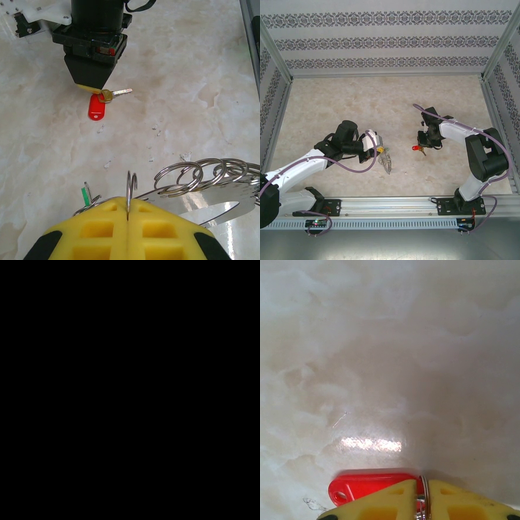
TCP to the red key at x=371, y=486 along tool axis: 8 mm
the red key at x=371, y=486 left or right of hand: Left
